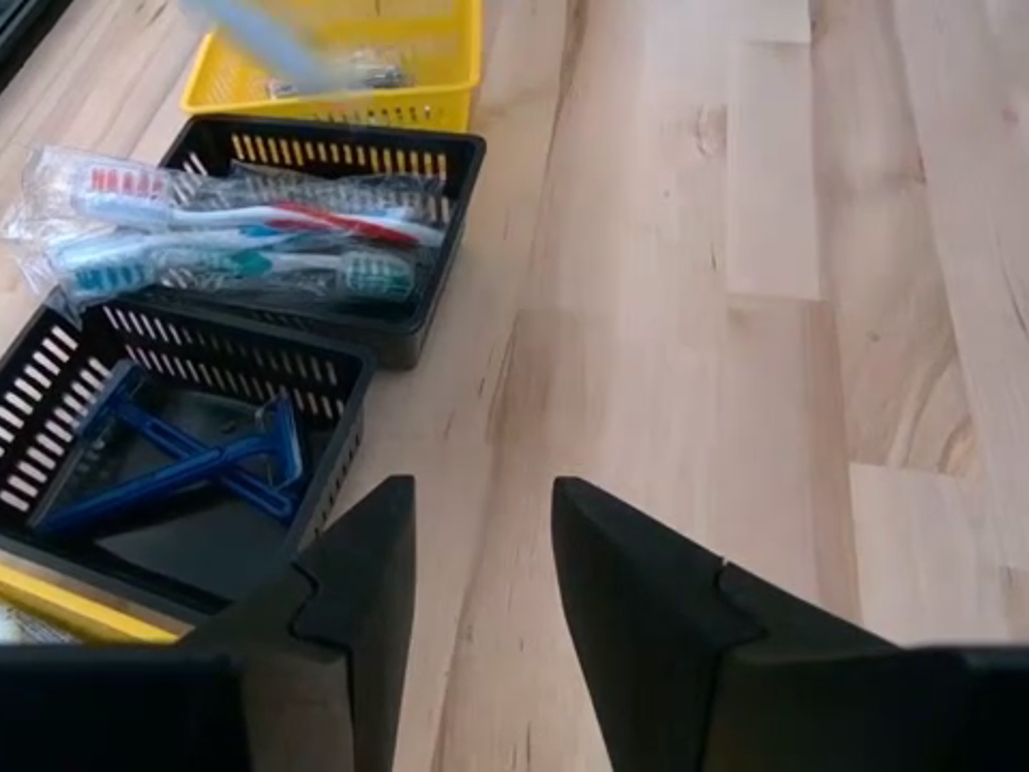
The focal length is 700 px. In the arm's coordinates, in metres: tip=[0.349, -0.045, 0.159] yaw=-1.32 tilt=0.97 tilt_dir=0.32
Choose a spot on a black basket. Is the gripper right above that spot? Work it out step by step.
Black basket: pixel (187, 556)
Going straight down, the gripper lands at: (505, 714)
Offset right in the picture ≈ -0.125 m
Offset up in the picture ≈ 0.063 m
Picture right, in the arm's axes = (cos(yaw), sin(yaw)) = (cos(-1.32), sin(-1.32)) = (0.248, -0.969)
Picture up, in the arm's axes = (-sin(yaw), cos(yaw)) = (0.969, 0.248)
Move = offset right × picture right + offset up × picture up = -0.125 × (0.248, -0.969) + 0.063 × (0.969, 0.248) = (0.030, 0.137) m
Target = tip + move = (0.349, -0.045) + (0.030, 0.137) = (0.379, 0.092) m
Length of the move = √(0.030² + 0.137²) = 0.140 m
Lined up (within 0.02 m)? 0.140 ≥ 0.02, so no
